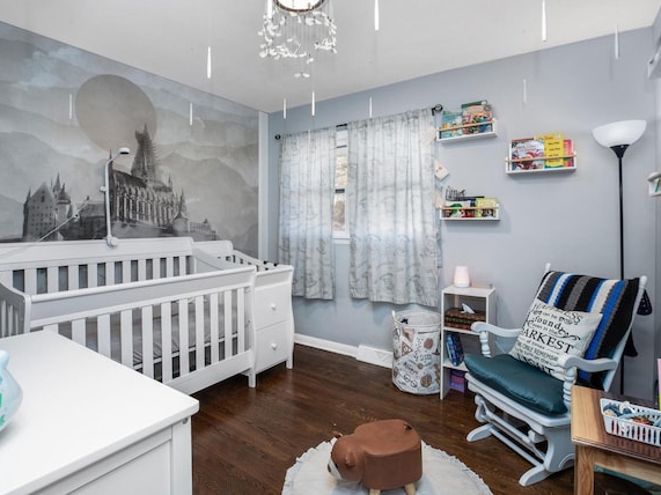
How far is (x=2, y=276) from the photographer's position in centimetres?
208

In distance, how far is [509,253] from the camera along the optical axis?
2.49 meters

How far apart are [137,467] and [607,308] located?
2.04 meters

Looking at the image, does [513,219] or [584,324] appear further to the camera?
[513,219]

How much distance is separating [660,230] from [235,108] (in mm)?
3373

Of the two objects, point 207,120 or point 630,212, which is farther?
point 207,120

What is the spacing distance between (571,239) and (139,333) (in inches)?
109

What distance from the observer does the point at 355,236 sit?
3.11m

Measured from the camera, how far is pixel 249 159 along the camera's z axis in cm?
357

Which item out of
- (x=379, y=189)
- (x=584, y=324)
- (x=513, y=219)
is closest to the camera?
(x=584, y=324)

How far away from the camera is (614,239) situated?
215 cm

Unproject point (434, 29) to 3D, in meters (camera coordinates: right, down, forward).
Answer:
(0.64, -1.33, 2.15)

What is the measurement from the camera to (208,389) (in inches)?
99.1

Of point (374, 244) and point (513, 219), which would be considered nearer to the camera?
point (513, 219)

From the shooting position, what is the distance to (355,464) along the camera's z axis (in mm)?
1399

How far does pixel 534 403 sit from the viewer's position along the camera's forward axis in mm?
1573

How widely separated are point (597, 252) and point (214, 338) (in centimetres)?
251

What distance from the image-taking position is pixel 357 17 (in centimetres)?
203

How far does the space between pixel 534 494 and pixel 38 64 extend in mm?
3569

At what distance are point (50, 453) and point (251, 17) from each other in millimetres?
2210

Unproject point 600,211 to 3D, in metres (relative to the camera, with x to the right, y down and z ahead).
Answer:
(1.70, -0.23, 2.19)

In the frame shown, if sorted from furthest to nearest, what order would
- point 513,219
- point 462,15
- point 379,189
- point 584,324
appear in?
point 379,189 > point 513,219 > point 462,15 > point 584,324

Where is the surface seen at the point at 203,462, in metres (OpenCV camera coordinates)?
(-0.62, 1.06, 1.75)
